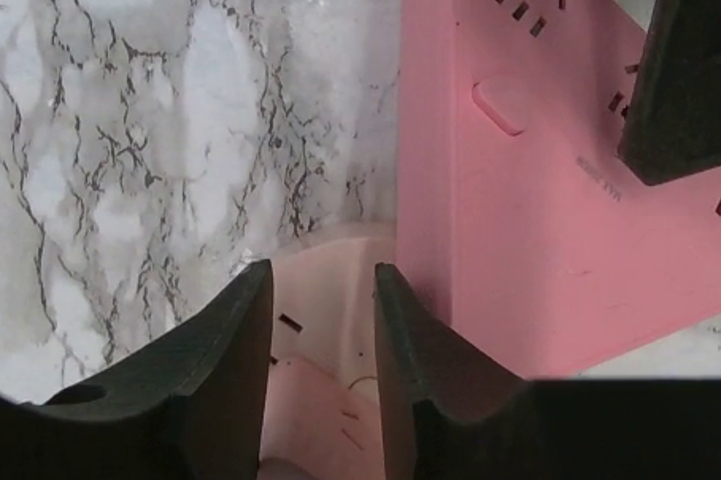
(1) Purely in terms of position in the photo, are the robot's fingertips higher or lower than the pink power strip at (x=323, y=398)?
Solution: higher
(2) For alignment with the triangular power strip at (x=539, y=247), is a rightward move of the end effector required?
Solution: yes
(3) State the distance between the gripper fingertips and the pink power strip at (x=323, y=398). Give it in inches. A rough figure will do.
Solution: 2
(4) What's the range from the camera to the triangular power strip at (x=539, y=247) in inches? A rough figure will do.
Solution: 6
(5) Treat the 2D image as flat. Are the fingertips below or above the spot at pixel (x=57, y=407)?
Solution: above
